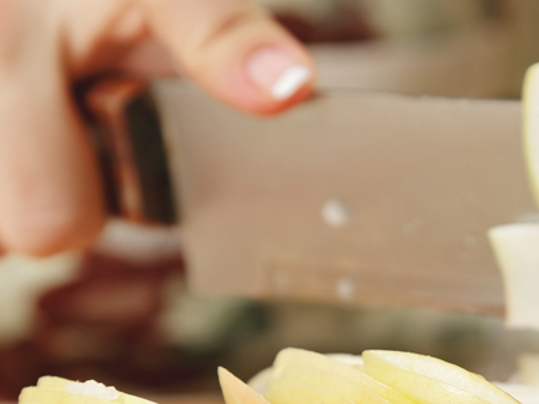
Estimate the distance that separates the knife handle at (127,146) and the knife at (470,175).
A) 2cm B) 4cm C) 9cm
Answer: C
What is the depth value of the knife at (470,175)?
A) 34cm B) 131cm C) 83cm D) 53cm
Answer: A
